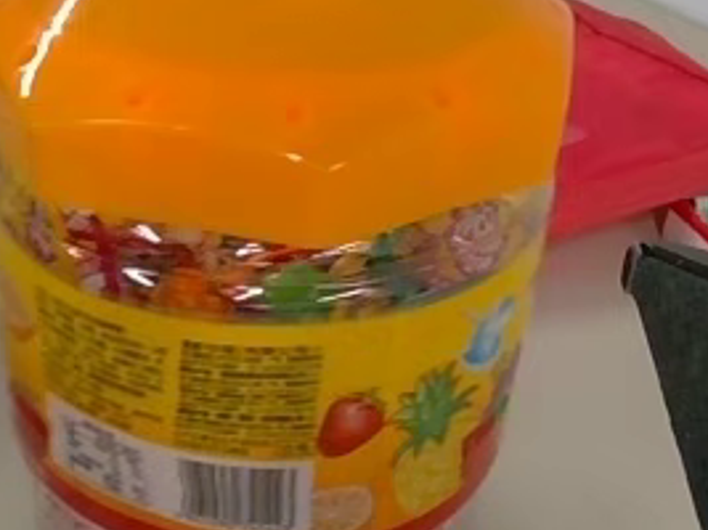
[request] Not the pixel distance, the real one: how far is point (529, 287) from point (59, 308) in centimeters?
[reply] 10.9 cm
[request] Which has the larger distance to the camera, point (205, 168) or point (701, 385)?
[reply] point (205, 168)
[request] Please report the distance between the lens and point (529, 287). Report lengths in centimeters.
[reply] 25.5 cm
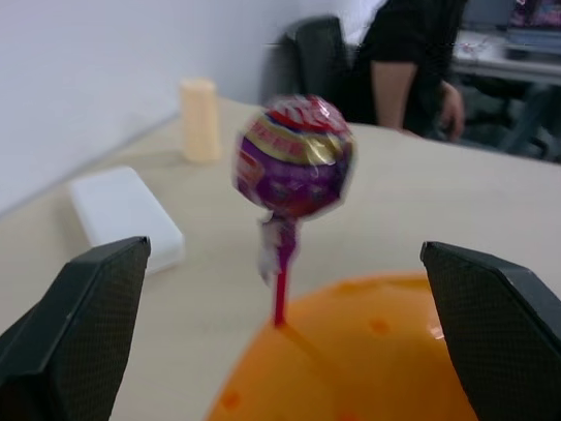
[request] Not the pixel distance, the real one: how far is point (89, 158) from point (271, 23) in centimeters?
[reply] 55.4 cm
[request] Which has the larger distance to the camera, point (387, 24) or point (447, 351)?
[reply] point (387, 24)
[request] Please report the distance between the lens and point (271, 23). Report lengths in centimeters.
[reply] 91.9 cm
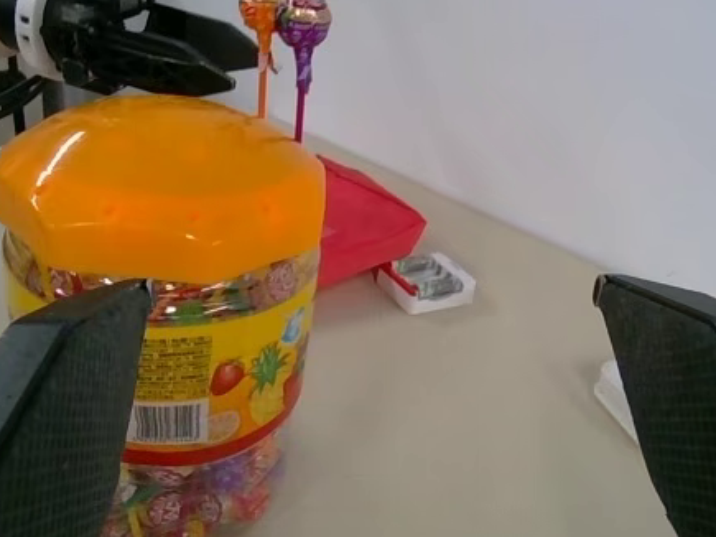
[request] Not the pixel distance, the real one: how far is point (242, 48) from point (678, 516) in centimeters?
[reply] 34.3 cm
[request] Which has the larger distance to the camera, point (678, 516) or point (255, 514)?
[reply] point (255, 514)
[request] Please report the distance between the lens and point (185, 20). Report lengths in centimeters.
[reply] 36.9 cm
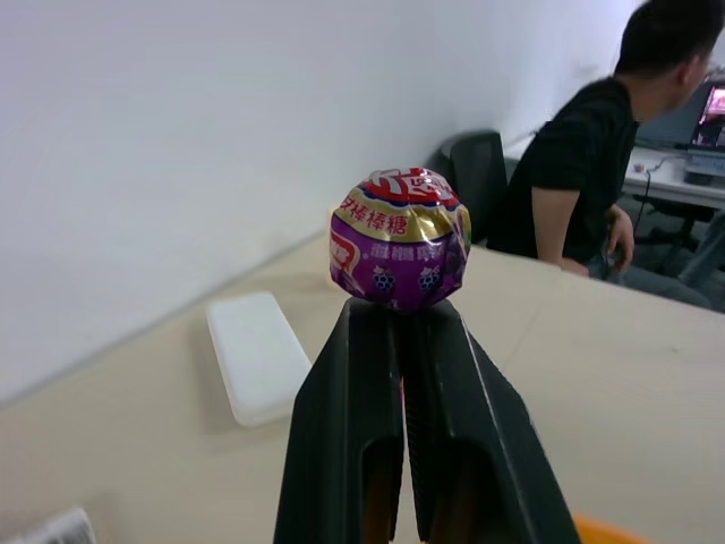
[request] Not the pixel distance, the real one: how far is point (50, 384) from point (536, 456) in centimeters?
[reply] 54.9 cm
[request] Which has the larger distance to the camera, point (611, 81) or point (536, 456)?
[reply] point (611, 81)
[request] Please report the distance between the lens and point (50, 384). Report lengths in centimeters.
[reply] 46.8 cm
